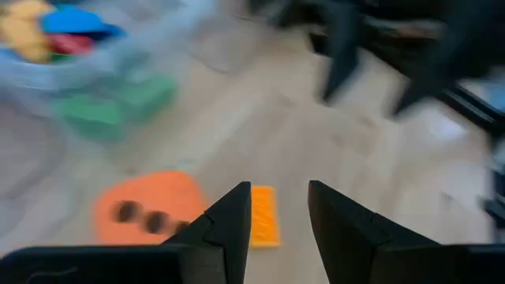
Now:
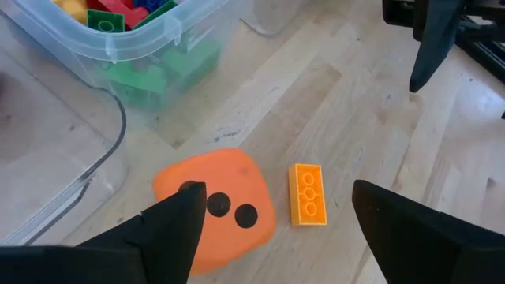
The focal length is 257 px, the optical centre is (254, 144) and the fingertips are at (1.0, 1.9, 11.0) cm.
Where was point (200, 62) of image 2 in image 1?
[152, 94]
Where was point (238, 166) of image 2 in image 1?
[176, 185]
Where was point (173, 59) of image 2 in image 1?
[127, 93]
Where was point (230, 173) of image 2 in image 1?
[167, 192]
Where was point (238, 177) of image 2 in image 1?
[176, 196]
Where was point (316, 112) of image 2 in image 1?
[272, 139]
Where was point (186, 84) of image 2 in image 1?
[141, 116]
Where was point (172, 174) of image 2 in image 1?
[112, 196]
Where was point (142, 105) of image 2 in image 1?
[97, 136]
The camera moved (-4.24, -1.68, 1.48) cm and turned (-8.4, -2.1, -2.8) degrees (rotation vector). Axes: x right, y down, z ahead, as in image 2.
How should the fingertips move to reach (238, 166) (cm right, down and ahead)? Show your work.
Same point in image 1: (176, 185)
Lens distortion: small
With the camera's turn undone = (176, 185) rotated by (8.4, 2.1, 2.8) degrees = (186, 143)
Shift in x = 186 − 238 = -52 px
Pixels from centre = 186 − 254 = -68 px
Depth = (focal length × move right − pixels from centre × move ahead) ÷ shift = (257 × (-4.24) − (-68) × 1.48) ÷ (-52) = (-1089.68 − (-100.64)) ÷ (-52) = -989.04 ÷ (-52) = 19.0 cm
Right of the camera = (x − centre x) × depth ÷ focal length = (238 − 254) × 19.0 ÷ 257 = -1.2 cm
Down from the camera = (y − centre y) × depth ÷ focal length = (166 − 144) × 19.0 ÷ 257 = 1.6 cm
Offset = (right, down, depth) − fingertips = (-1.2, 1.6, 19.0) − (1.0, 1.9, 11.0) = (-2.2, -0.3, 8.0) cm
If I closed now, would that point be between the fingertips? no
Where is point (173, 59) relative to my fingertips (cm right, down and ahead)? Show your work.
Same point in image 1: (127, 93)
Lens distortion: small
With the camera's turn undone = (127, 93) rotated by (8.4, 2.1, 2.8) degrees = (137, 47)
Shift in x = 137 − 173 = -36 px
Pixels from centre = 137 − 254 = -117 px
Depth = (focal length × move right − pixels from centre × move ahead) ÷ shift = (257 × (-4.24) − (-117) × 1.48) ÷ (-36) = (-1089.68 − (-173.16)) ÷ (-36) = -916.52 ÷ (-36) = 25.5 cm
Right of the camera = (x − centre x) × depth ÷ focal length = (173 − 254) × 25.5 ÷ 257 = -8.0 cm
Down from the camera = (y − centre y) × depth ÷ focal length = (59 − 144) × 25.5 ÷ 257 = -8.4 cm
Offset = (right, down, depth) − fingertips = (-8.0, -8.4, 25.5) − (1.0, 1.9, 11.0) = (-9.0, -10.3, 14.5) cm
If I closed now, would that point be between the fingertips? no
